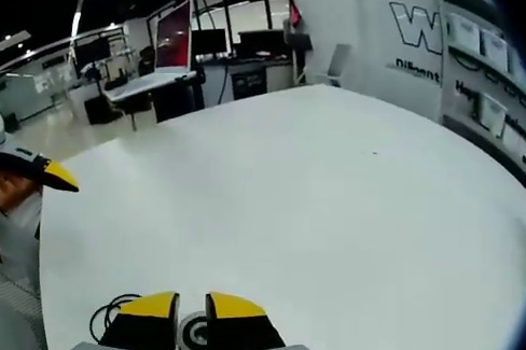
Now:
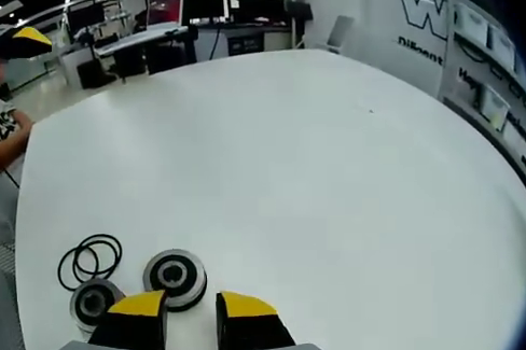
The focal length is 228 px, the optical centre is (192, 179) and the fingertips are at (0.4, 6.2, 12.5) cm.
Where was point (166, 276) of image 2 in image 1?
[196, 335]
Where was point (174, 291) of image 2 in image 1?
[199, 347]
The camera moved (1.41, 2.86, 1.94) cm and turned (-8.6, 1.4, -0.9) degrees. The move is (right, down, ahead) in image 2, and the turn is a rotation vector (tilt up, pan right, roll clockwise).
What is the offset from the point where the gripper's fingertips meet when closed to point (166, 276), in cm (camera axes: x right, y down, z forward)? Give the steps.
Match in image 1: (196, 335)
Lens distortion: too large to triangulate
Depth ≈ 13.9 cm
Right of the camera ≈ -1.7 cm
Down from the camera ≈ 6.3 cm
Offset = (right, down, depth) - fingertips = (-1.7, 6.3, 13.9) - (0.4, 6.2, 12.5) = (-2.1, 0.1, 1.4) cm
Would closing now pinch that exact spot? maybe
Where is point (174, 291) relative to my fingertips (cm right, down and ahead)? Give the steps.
Match in image 1: (199, 347)
Lens distortion: too large to triangulate
Depth ≈ 13.1 cm
Right of the camera ≈ -1.1 cm
Down from the camera ≈ 7.0 cm
Offset = (right, down, depth) - fingertips = (-1.1, 7.0, 13.1) - (0.4, 6.2, 12.5) = (-1.5, 0.8, 0.6) cm
Would closing now pinch that exact spot? maybe
